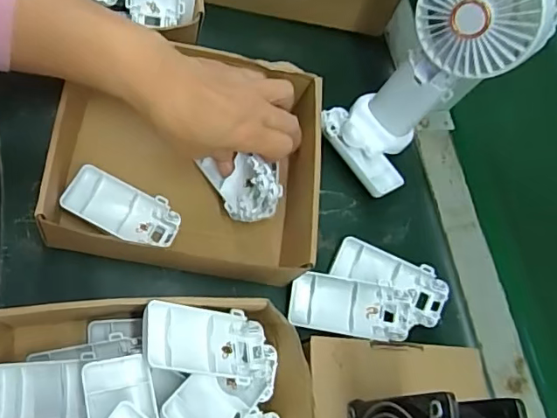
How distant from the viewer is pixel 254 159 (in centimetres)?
40.3

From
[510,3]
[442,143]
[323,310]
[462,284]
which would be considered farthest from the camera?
[442,143]

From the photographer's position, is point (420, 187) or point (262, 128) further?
point (420, 187)

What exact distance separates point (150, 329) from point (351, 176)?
9.98 inches

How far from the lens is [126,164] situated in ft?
1.458

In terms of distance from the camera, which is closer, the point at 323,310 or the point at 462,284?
the point at 323,310

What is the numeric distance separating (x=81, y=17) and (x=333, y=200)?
27.8 centimetres

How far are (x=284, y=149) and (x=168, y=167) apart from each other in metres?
0.112

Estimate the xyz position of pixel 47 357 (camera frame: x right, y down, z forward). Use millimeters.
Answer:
(-169, 109, 344)

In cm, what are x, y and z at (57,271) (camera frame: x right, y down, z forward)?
(-18.4, 5.2, 39.2)

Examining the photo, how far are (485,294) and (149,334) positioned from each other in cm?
30.4

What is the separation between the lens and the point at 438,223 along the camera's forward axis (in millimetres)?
505

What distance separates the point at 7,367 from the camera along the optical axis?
0.337 meters

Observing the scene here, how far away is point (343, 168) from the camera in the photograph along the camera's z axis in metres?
0.499

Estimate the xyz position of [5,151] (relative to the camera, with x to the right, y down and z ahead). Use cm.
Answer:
(-26.6, -5.7, 45.0)

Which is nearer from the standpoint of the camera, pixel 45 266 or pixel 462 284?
pixel 45 266

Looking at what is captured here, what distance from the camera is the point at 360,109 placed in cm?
51.1

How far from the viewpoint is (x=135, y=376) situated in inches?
12.57

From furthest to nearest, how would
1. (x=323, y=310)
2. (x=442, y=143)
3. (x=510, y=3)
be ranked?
1. (x=442, y=143)
2. (x=323, y=310)
3. (x=510, y=3)

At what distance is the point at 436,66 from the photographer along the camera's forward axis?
17.08 inches

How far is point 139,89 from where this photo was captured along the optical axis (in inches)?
13.13

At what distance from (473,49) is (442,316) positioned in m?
0.217

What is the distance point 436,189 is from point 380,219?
6.5 cm
